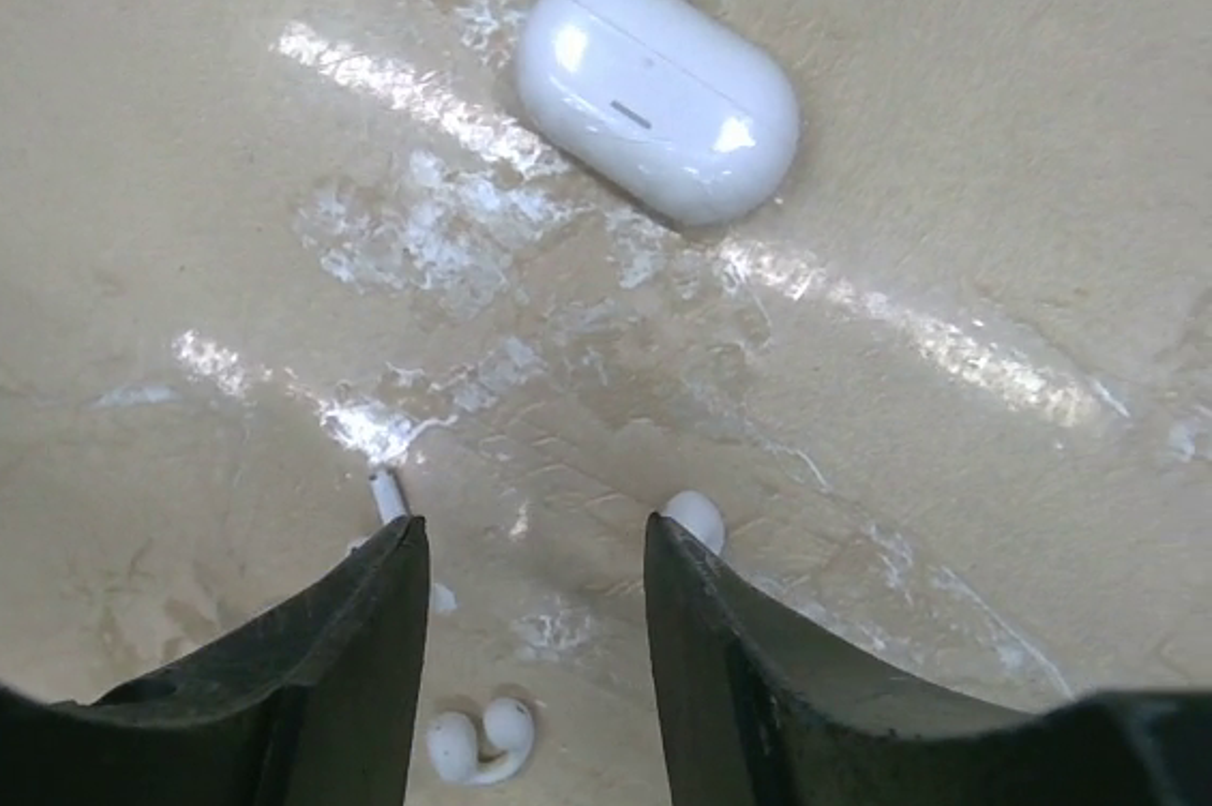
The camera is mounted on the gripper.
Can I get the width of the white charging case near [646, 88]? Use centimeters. 3.9 centimetres wide.
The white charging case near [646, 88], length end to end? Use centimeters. Around 6.5 centimetres long.
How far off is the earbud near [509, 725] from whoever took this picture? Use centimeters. It's 21.5 centimetres away.
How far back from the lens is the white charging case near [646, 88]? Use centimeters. It's about 17.8 centimetres away.
